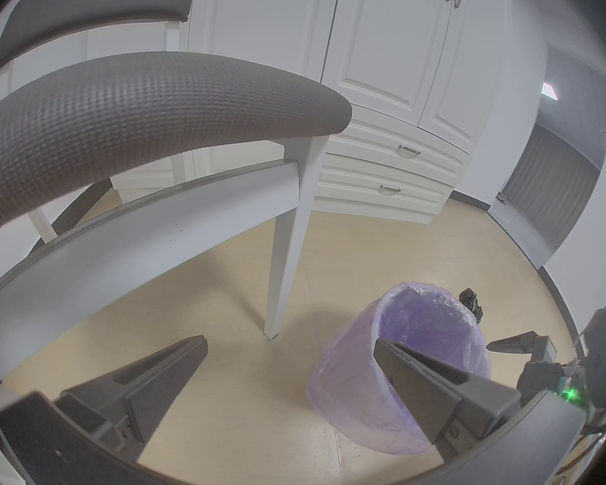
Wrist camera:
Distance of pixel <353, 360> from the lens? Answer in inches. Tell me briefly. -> The estimated depth of pixel <353, 360> from the camera is 7.7 inches.
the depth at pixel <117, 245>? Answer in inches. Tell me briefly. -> Looking through the camera, pixel <117, 245> is about 2.3 inches away.
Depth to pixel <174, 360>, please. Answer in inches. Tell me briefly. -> In camera coordinates, pixel <174, 360> has a depth of 2.3 inches.
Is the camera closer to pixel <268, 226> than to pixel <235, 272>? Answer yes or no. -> No
